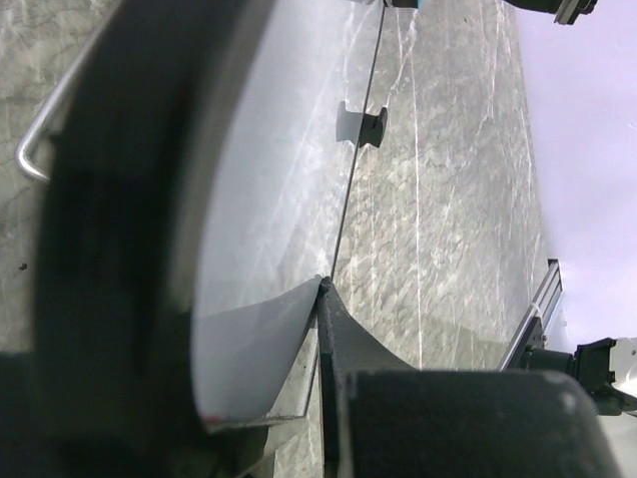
what is distance of pixel (72,110) to the camera approximately 6.9 inches
How far from the camera would you say pixel (261,131) is? approximately 9.5 inches
Checking: how far is pixel (372,161) from my camera right now? approximately 13.0 inches
Which lies at a shorter distance from the camera: pixel (384,200) or pixel (593,208)? pixel (384,200)
How far away does pixel (509,285) sit from the point where this was shot? approximately 22.7 inches
Please tell me the depth of pixel (520,253) as seen from the camera. approximately 24.4 inches
